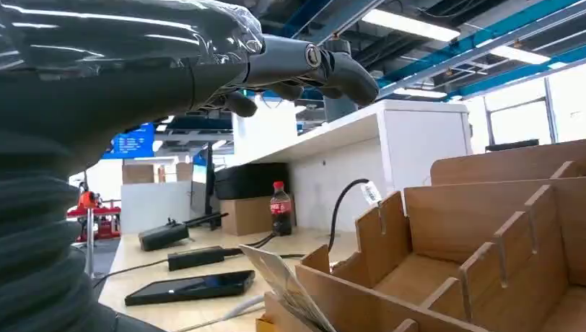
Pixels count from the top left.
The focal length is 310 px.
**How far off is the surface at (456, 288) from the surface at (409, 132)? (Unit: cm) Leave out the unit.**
39.7

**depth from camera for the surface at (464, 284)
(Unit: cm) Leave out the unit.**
11.5

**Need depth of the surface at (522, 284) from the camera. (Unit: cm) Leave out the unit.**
12.8

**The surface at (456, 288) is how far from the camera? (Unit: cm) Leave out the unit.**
11.4

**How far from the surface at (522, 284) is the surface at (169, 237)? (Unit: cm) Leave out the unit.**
90.8

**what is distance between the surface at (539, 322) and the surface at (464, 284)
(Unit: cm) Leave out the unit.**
4.8

